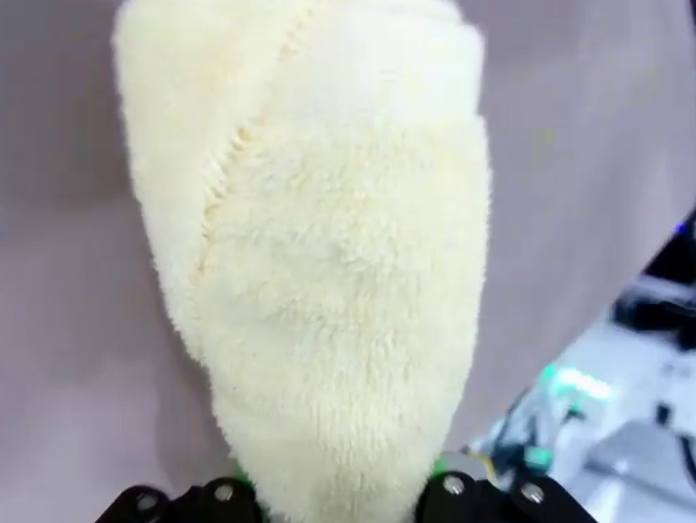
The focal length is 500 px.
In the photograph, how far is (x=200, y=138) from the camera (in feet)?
0.286

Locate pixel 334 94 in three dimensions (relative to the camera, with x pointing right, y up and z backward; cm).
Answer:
(-0.2, 2.9, -8.4)

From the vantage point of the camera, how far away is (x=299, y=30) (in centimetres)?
8.3

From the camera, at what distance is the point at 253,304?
3.57 inches

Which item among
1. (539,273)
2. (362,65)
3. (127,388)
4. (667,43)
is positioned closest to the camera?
(362,65)

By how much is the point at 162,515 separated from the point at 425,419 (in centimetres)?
5.8

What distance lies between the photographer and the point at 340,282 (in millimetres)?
89

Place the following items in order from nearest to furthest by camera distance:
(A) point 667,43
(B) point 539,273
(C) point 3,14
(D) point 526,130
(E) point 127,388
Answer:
(C) point 3,14 → (E) point 127,388 → (D) point 526,130 → (B) point 539,273 → (A) point 667,43

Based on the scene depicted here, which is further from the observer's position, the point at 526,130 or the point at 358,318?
the point at 526,130

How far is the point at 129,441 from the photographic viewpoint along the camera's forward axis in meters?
0.173

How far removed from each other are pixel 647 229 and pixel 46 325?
0.519 m

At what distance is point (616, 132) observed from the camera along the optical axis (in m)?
0.374

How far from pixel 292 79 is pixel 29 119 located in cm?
10.4

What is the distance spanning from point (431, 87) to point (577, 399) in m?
0.661

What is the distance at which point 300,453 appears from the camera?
93mm

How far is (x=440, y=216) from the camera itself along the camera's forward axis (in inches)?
3.55

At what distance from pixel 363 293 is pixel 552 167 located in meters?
0.270

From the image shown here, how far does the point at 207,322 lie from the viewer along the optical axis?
0.305 feet

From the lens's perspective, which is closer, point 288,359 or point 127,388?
point 288,359

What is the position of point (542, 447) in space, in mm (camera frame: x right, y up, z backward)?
(268, -250, -613)

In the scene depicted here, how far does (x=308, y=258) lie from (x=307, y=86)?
3.0cm

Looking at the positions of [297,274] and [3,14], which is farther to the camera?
[3,14]

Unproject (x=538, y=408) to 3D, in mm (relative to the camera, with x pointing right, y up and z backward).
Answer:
(266, -200, -637)
